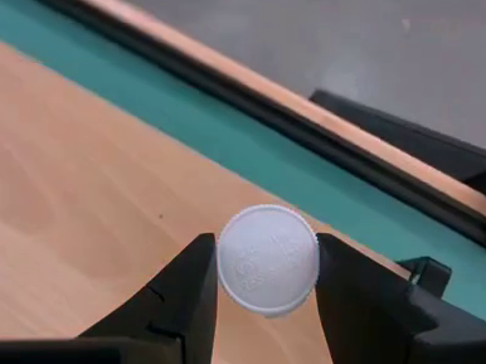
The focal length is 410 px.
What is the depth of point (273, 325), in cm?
19.5
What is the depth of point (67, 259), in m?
0.201
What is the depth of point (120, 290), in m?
0.198
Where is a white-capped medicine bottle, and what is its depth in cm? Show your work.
Position in the image: (267, 261)
Edge pixels: (267, 204), (267, 316)
Span in pixels = 316 - 204 = 112 px
Real span ≈ 2.7 cm
Distance = focal length * real span / span in pixels = 410 * 2.7 / 112 = 9.9 cm
